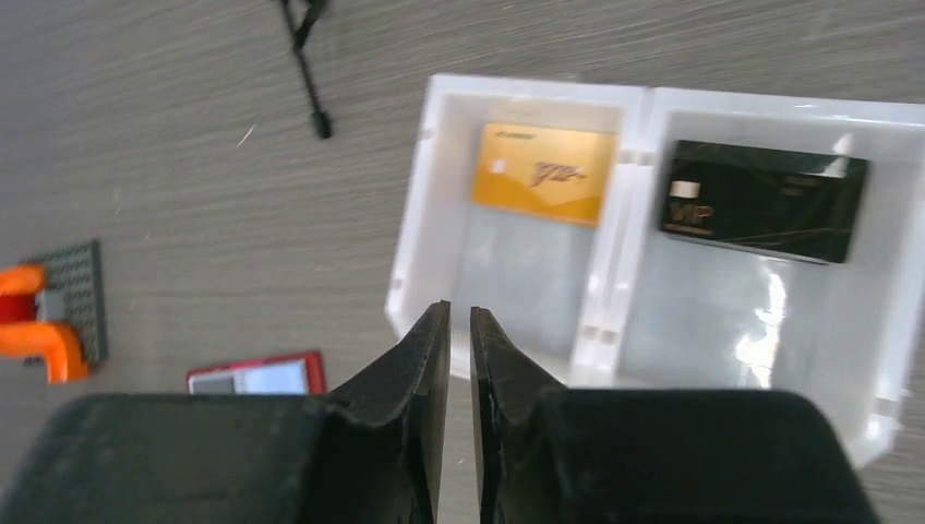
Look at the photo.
> Distance from the end of the fingers to the black VIP card at (756, 199), please.
195 mm
